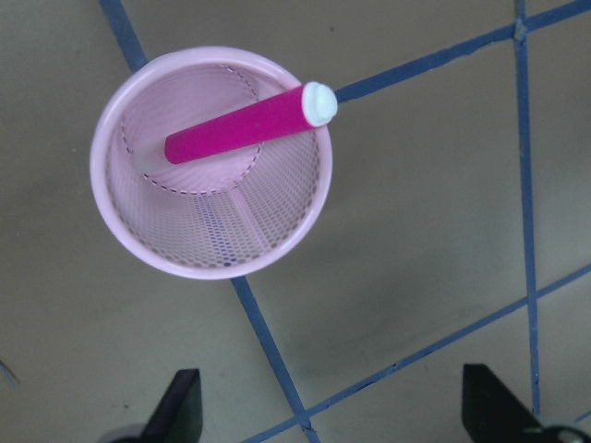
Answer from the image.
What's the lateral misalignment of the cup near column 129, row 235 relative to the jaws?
7.5 cm to the left or so.
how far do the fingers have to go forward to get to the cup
Roughly 0.6 cm.
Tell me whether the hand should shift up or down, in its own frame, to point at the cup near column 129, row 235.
The gripper should go up.
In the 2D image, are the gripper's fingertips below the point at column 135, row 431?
No.
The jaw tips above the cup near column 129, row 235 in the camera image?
No.
